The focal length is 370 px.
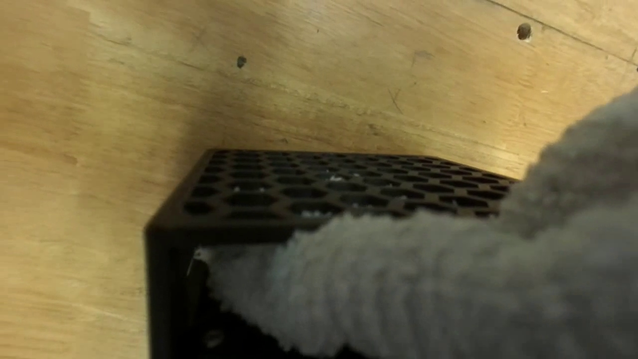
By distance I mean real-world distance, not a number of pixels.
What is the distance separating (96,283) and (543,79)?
0.291m

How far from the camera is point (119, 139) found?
191 millimetres

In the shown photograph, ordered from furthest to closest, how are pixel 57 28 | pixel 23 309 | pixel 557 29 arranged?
pixel 557 29, pixel 23 309, pixel 57 28

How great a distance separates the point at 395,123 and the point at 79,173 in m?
0.174

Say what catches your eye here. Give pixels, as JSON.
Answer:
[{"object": "towel", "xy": [398, 284]}]

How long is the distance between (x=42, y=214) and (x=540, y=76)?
0.295 metres

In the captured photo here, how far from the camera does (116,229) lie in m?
0.201

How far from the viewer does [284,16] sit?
19.2 centimetres

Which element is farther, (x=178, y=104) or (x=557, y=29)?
(x=557, y=29)

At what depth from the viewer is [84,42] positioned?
0.179 meters

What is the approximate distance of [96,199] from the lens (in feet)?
0.641

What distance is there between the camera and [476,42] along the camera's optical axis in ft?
0.703

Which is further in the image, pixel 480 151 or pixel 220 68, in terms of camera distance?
pixel 480 151

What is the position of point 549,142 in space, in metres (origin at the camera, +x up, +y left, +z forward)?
(0.025, -0.148, 0.237)

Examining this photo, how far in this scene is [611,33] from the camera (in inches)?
8.99

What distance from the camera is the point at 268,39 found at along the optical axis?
7.62 inches

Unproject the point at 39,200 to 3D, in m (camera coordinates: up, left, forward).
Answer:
(-0.010, 0.146, 0.191)

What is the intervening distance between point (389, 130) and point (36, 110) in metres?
0.184
